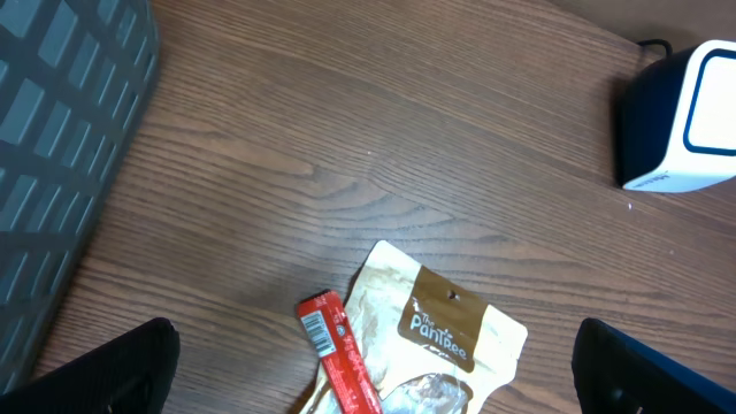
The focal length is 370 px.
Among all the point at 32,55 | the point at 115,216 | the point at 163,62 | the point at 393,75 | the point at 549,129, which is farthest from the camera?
the point at 549,129

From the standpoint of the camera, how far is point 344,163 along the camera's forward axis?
32.1 centimetres

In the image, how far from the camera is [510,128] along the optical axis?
36.0cm

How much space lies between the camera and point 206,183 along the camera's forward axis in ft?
0.967

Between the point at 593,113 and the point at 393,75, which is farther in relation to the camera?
the point at 593,113

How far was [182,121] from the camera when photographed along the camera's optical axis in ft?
0.975

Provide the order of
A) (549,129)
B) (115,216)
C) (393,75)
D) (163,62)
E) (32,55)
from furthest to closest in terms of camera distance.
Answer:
(549,129), (393,75), (163,62), (115,216), (32,55)

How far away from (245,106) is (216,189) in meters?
0.073

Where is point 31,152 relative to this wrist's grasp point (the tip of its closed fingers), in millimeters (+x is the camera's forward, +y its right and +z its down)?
(66, -147, -58)

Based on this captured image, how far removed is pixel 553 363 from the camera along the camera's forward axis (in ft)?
1.104

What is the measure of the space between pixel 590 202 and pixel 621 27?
200 mm

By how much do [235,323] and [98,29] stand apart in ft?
0.679

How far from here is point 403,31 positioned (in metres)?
0.350

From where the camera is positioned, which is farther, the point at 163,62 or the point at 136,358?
the point at 163,62

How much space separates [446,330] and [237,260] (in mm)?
175

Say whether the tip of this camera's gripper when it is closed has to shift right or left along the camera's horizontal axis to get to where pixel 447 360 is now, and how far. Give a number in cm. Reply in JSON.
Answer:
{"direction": "right", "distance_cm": 6.2}

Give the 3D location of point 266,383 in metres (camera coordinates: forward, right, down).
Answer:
(0.284, -0.079, 0.134)

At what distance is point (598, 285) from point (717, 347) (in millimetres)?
150

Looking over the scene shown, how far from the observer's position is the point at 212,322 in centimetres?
28.2

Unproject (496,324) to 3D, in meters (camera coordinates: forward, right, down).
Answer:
(0.321, 0.109, 0.101)

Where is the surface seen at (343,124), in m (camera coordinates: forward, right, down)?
(0.325, -0.023, -0.073)

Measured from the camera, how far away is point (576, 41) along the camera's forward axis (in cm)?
39.1

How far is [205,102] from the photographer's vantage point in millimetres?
303

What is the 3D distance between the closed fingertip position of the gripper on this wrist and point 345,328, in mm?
198

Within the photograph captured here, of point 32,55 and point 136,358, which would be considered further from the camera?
point 32,55

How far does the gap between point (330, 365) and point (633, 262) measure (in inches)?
12.27

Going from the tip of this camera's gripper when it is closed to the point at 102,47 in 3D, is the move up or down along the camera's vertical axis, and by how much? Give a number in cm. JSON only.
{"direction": "up", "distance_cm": 11.6}
